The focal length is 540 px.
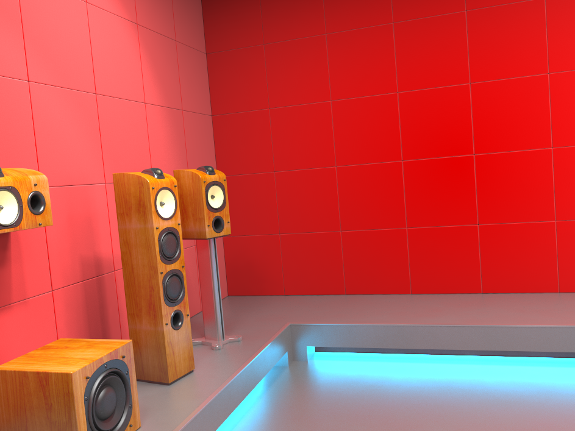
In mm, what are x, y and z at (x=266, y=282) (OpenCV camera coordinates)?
(-175, 547, 4412)

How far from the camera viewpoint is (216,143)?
14.5 ft

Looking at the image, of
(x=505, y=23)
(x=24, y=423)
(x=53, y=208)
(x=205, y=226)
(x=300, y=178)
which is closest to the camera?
(x=24, y=423)

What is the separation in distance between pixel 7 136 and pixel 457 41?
296cm

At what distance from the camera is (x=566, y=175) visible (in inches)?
145

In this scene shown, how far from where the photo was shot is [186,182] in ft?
10.2

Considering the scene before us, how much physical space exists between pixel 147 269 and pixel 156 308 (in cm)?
19

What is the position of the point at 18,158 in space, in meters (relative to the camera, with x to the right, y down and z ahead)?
(-1.22, -0.26, 2.43)

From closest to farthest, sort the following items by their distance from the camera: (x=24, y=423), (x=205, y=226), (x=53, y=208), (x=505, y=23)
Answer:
1. (x=24, y=423)
2. (x=53, y=208)
3. (x=205, y=226)
4. (x=505, y=23)

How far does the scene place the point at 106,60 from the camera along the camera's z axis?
3.10 metres

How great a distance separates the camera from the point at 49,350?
209 cm

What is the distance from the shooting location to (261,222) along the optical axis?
437cm

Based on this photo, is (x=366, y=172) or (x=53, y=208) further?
(x=366, y=172)

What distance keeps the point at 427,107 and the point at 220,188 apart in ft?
5.60

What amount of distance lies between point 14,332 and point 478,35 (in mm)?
3384

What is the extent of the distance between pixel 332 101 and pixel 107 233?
6.52ft

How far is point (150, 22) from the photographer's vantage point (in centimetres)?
359

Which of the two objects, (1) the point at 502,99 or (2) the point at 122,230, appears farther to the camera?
(1) the point at 502,99

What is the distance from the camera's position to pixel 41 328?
8.23 feet

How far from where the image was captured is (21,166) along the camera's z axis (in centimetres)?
244

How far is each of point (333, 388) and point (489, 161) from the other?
1.94 meters

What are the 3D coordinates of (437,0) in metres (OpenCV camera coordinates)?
(1.06, -1.52, 3.82)

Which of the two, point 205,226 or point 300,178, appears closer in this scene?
point 205,226
